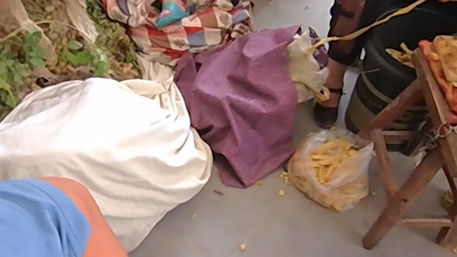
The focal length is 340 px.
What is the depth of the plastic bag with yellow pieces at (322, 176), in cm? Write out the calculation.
Opposite edges: (287, 170), (368, 170)
Real size ≈ 26.0 cm
Apparent size = 368 - 287 = 81 px
Distance = focal length · real size / apparent size = 340 · 26.0 / 81 = 109.1 cm
